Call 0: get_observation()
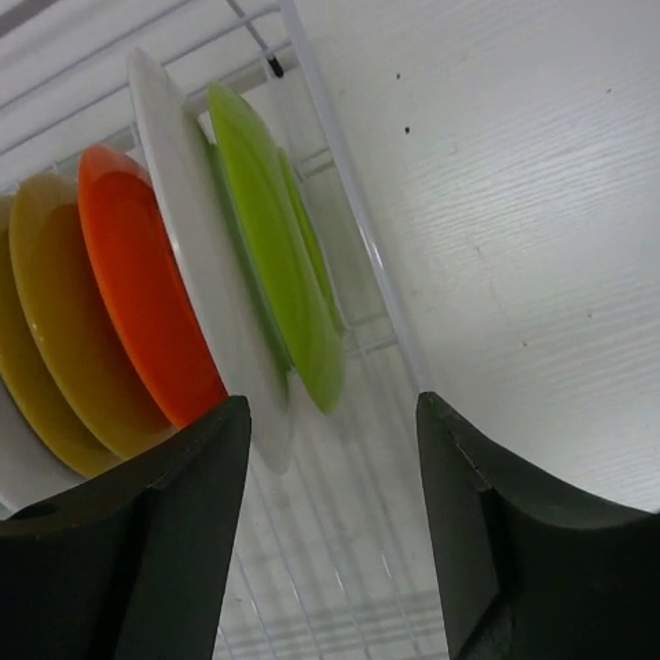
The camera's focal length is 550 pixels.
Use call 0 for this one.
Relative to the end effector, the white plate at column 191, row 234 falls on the left.
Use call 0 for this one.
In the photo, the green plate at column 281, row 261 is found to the left of the gripper.
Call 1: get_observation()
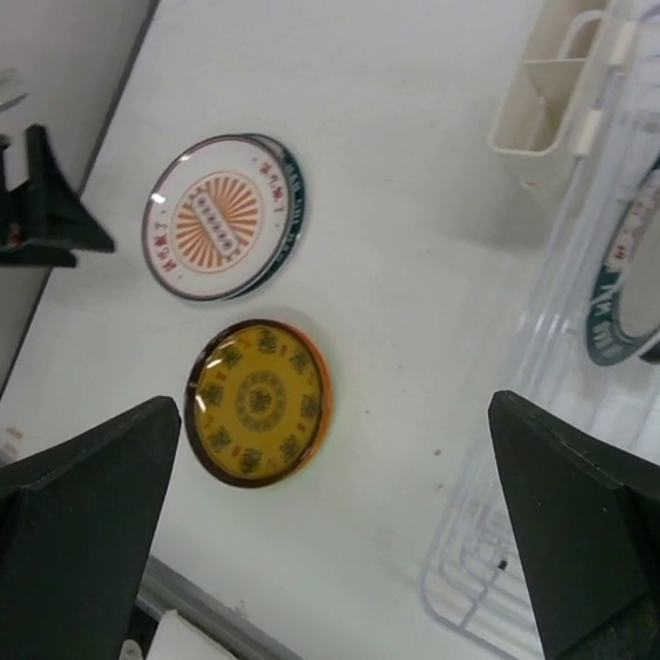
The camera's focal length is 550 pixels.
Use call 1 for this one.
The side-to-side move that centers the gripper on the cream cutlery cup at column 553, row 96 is 136 millimetres right.
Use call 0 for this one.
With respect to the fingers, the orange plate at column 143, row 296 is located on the left.
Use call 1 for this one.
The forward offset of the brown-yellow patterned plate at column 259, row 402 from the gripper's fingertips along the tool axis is 191 millimetres.
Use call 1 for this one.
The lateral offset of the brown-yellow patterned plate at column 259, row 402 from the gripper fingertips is 79 millimetres left.
